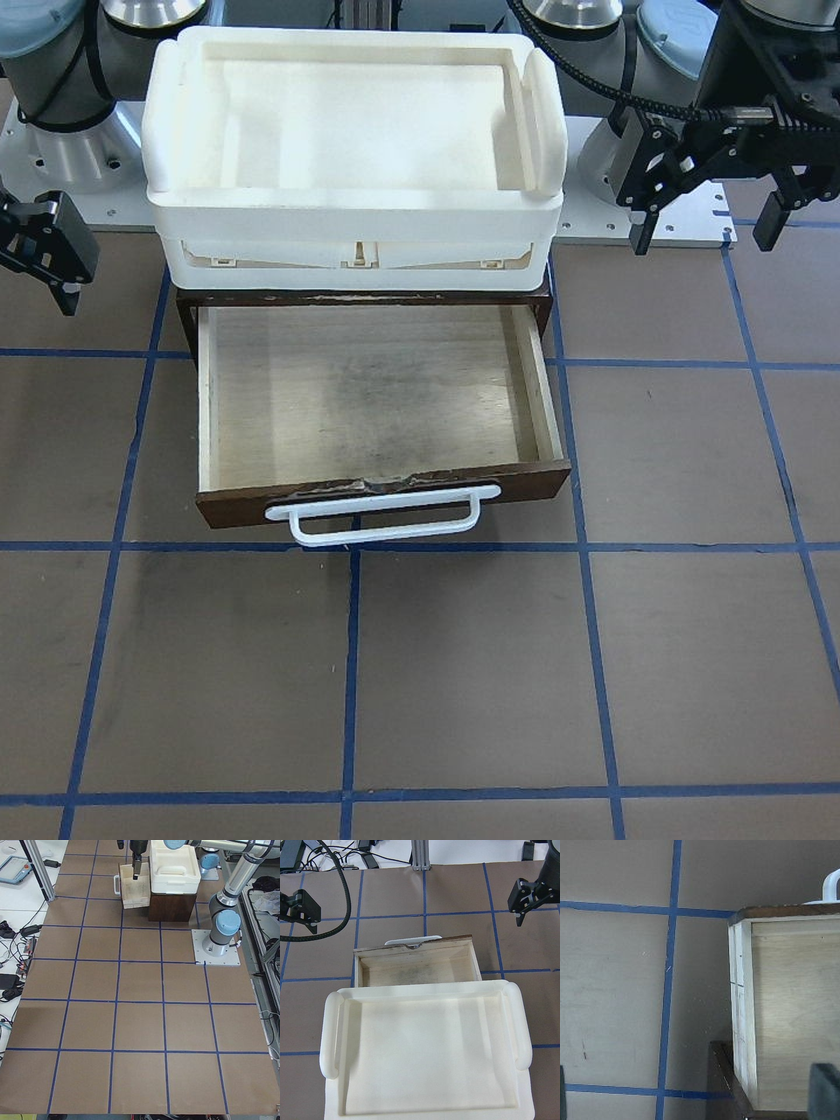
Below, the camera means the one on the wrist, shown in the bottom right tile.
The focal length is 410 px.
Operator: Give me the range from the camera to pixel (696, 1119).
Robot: Depth: 54.5 centimetres.
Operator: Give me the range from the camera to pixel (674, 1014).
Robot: Depth: 52.4 centimetres.
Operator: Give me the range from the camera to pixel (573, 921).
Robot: Depth: 49.6 centimetres.
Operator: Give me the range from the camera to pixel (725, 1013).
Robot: Depth: 53.0 centimetres.
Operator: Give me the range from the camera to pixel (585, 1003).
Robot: Depth: 51.1 centimetres.
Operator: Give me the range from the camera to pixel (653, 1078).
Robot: Depth: 53.2 centimetres.
